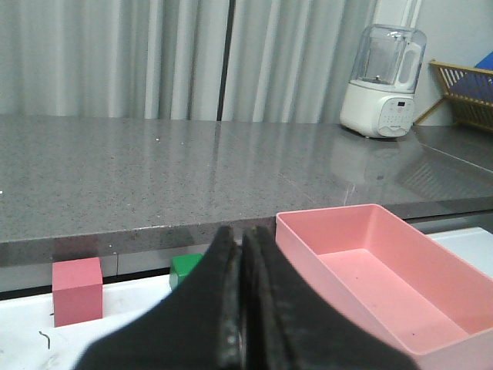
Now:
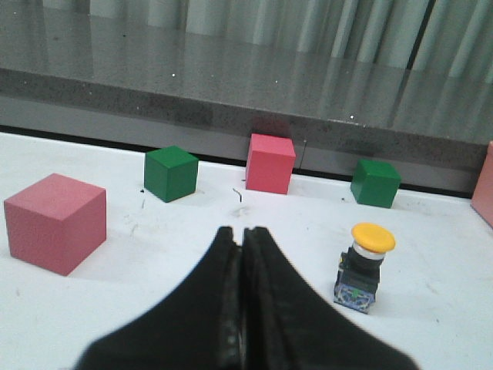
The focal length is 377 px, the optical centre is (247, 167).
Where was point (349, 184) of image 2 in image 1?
[168, 279]
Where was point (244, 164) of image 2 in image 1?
[50, 291]
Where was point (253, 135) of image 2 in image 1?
[54, 264]
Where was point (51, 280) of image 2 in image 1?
out of view
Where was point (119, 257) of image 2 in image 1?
out of view
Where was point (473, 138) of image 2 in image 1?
[265, 210]
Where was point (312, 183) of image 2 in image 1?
[130, 290]
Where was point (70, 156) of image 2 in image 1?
out of view
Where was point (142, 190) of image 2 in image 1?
out of view
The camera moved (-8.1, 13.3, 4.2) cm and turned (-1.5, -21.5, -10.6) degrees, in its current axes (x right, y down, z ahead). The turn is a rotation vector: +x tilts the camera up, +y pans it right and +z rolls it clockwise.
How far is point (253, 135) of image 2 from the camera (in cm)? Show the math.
Match in image 1: (54, 264)
Lens distortion: small
Corrected for the turn = (54, 264) rotated by (1.5, 21.5, 10.6) degrees = (198, 223)
Disparity in y = 223 - 135 = 88 px
Pixels from centre = 223 - 167 = 56 px
Depth = (focal length * move down - pixels from centre * move ahead) / disparity = (377 * 13.3 - 56 * 4.2) / 88 = (5014.1 - 235.2) / 88 = 4778.9 / 88 = 54.3 cm
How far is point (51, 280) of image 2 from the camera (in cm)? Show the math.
Match in image 1: out of view, so can't triangulate
Estimated depth ~ 32.8 cm
